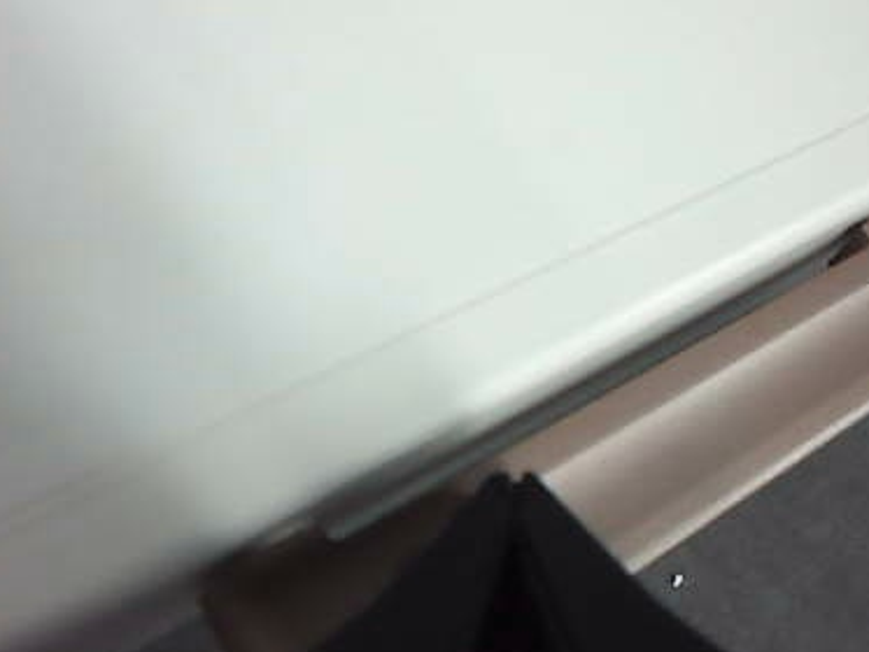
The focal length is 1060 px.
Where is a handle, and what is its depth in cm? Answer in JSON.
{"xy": [774, 392], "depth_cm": 15.9}
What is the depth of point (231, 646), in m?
0.12
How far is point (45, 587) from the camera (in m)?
0.10
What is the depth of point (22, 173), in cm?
12.3
